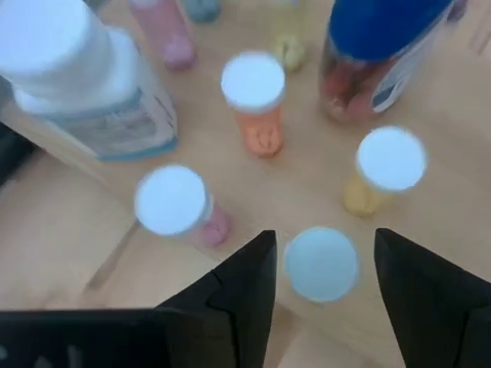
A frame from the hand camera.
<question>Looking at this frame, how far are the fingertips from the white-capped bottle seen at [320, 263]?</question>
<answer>The fingertips are 0.009 meters from the white-capped bottle seen at [320, 263].</answer>
